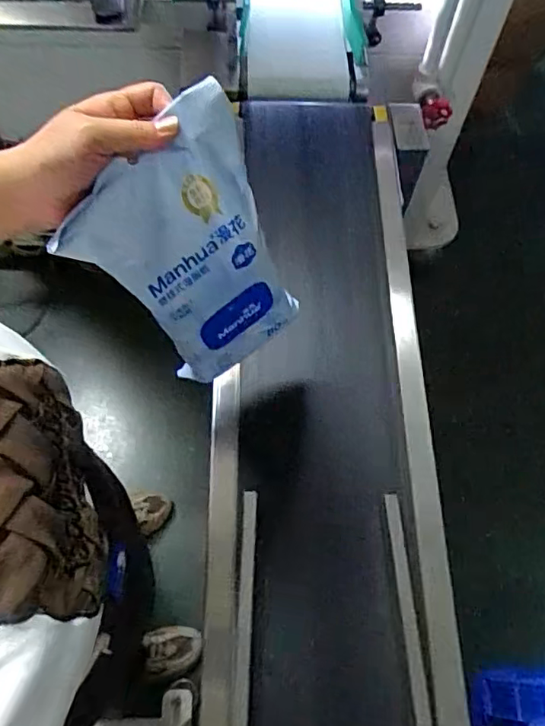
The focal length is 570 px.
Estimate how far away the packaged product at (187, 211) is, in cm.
45.2
